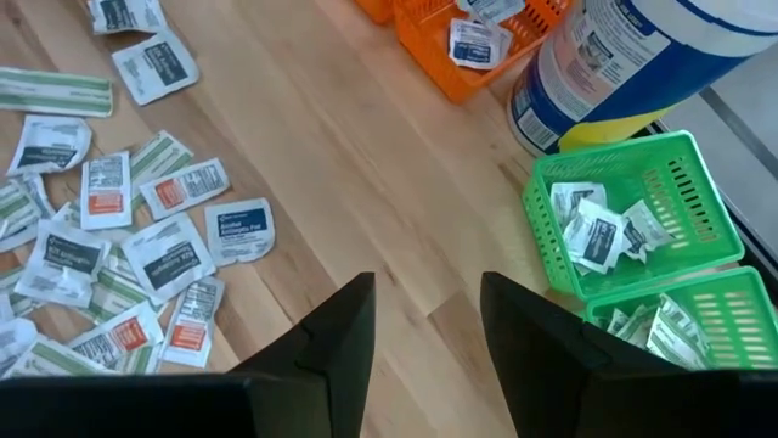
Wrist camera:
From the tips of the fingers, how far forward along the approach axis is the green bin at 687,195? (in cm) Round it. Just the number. 23
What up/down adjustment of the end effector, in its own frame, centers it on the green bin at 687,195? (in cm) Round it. down by 4
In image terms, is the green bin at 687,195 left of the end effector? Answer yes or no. no
